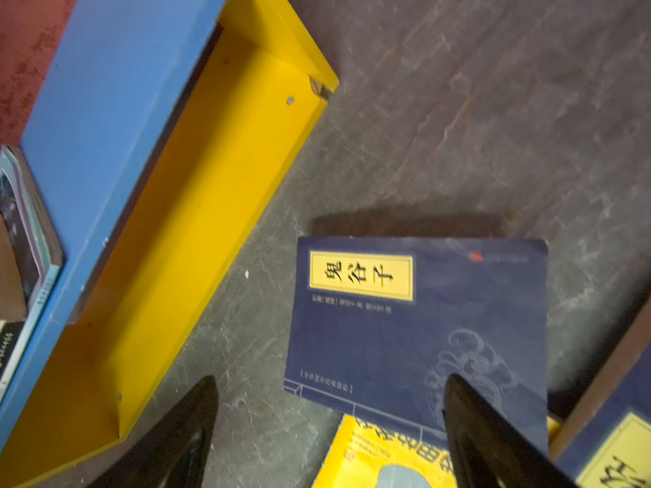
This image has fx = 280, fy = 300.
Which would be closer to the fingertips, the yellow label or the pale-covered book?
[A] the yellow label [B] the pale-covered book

A

